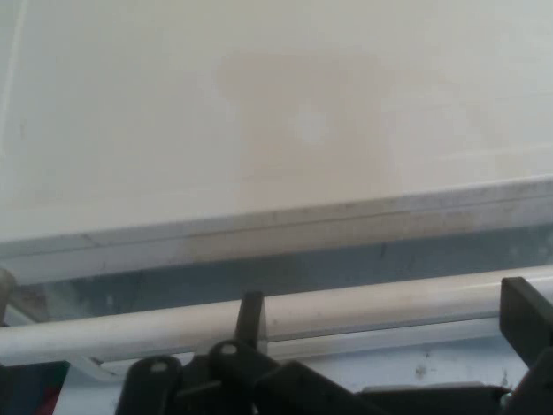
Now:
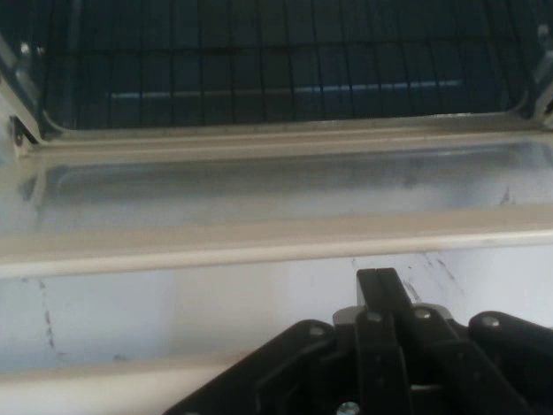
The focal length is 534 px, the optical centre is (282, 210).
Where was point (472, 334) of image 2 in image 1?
on the gripper
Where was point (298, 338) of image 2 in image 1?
on the gripper
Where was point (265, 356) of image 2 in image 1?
on the gripper
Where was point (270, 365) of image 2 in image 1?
on the gripper
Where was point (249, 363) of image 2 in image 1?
on the gripper
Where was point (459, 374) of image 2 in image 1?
on the gripper
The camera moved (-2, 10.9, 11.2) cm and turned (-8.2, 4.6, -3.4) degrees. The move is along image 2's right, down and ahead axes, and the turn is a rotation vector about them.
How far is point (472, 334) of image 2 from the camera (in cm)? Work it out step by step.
Match in image 1: it moves with the camera, so can't triangulate
Estimated depth ≈ 13.3 cm
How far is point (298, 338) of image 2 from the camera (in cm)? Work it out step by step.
Match in image 1: it moves with the camera, so can't triangulate
Estimated depth ≈ 12.7 cm
